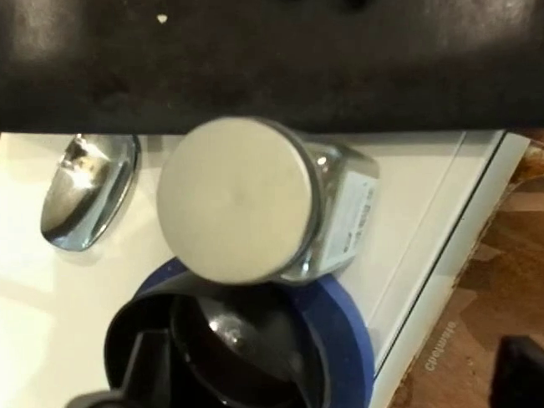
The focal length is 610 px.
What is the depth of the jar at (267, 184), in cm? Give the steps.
True size ≈ 3.9 cm
Opposite edges: (244, 283), (282, 126)
Size in pixels = √((282 - 244)² + (283 - 126)²) = 162 px
Distance from the camera = focal length · true size / size in pixels = 610 · 3.9 / 162 = 14.7 cm
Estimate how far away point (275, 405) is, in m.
0.24
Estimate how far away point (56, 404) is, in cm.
31.6
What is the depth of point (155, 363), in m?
0.14
